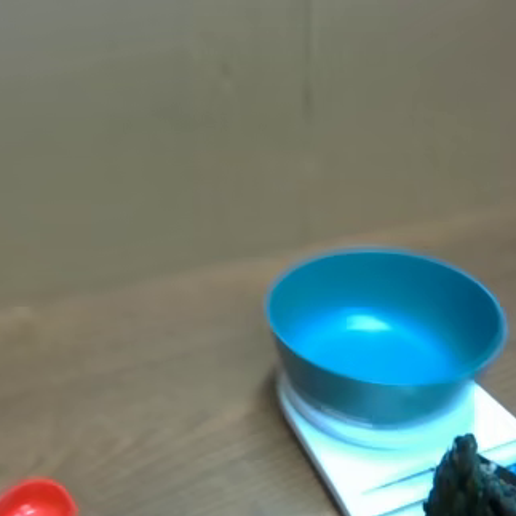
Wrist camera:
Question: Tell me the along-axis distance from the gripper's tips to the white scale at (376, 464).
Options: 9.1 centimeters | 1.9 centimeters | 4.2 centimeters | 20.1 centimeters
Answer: 20.1 centimeters

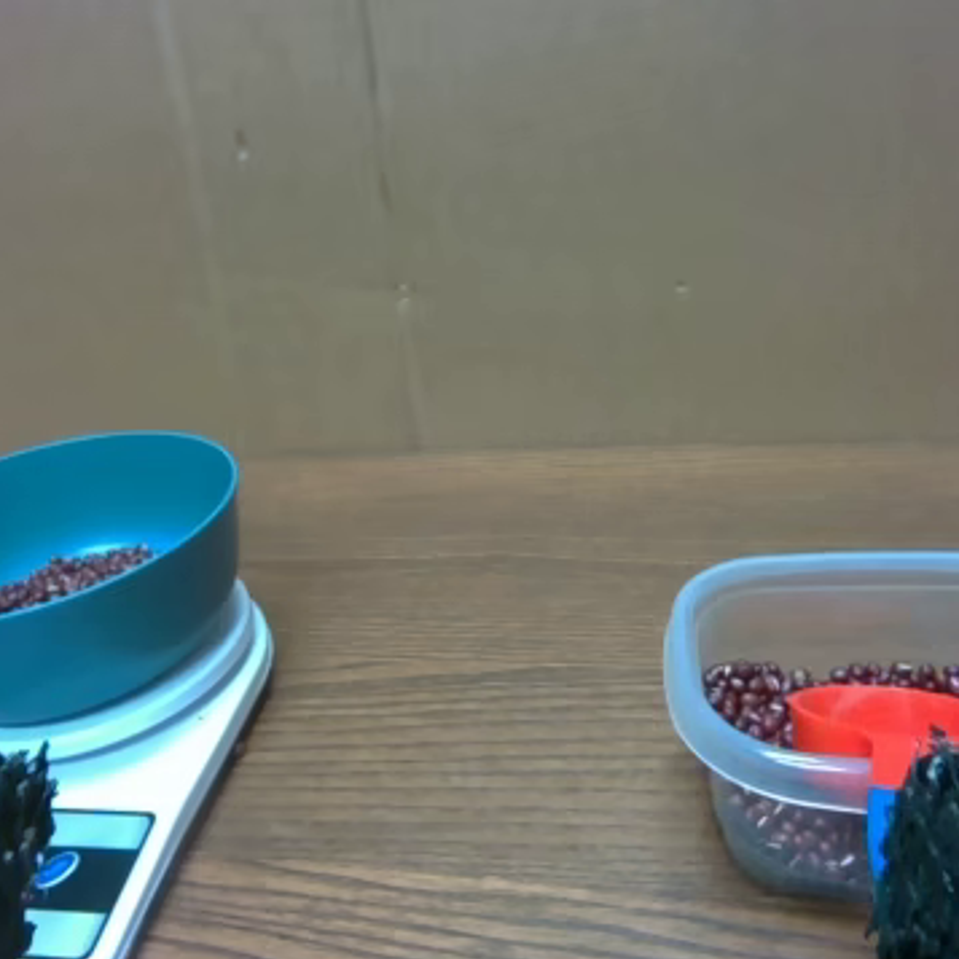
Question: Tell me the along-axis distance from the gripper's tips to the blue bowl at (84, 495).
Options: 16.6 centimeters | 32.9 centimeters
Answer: 32.9 centimeters

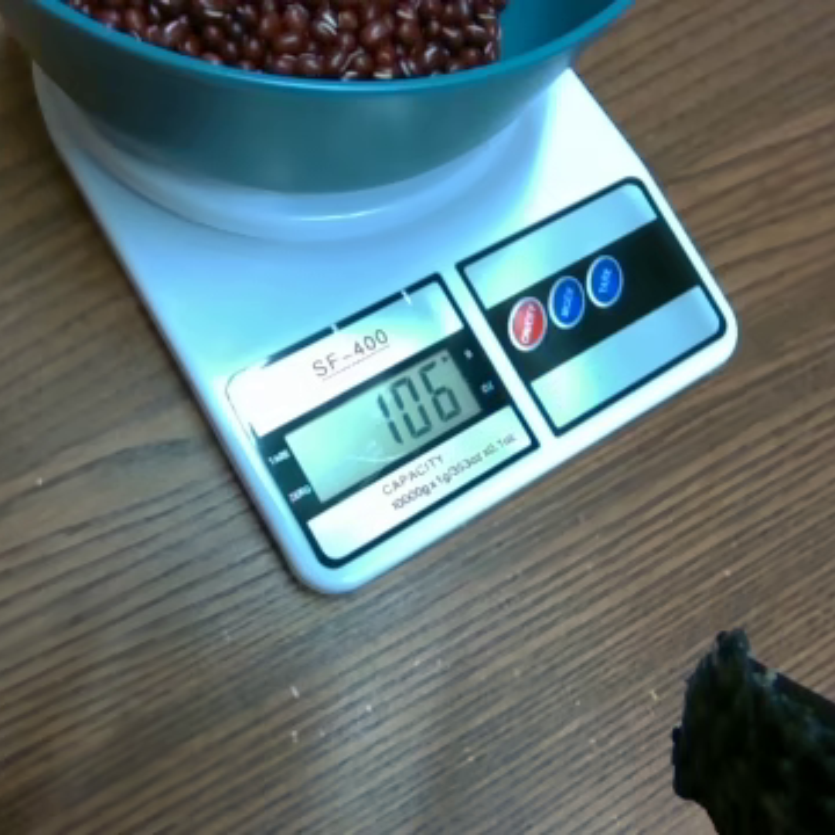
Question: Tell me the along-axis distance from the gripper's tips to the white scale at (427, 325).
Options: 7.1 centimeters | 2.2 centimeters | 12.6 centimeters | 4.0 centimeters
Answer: 12.6 centimeters

